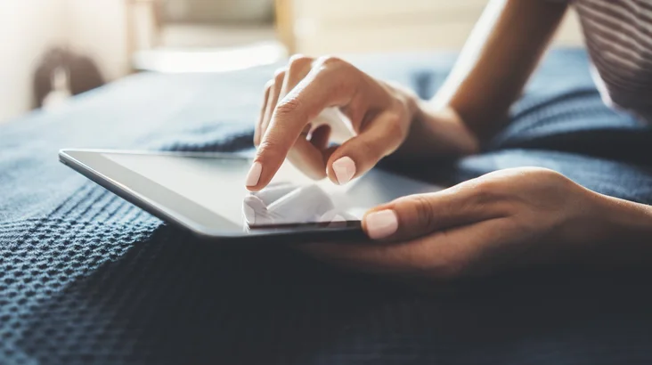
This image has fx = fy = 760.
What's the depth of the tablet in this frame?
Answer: 16.5 in
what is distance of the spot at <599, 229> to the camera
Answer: 16.0 in
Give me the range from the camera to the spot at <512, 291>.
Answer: 15.6 in
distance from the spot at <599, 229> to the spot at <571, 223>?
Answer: 0.7 in
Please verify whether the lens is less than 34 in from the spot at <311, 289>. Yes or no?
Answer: Yes
